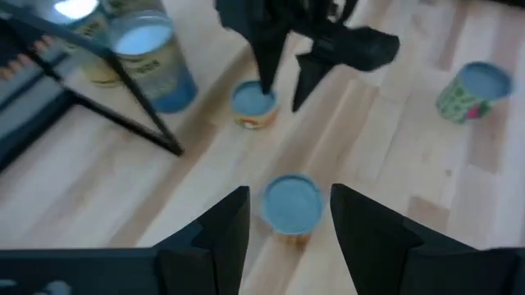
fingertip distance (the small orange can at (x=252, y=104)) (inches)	10.8
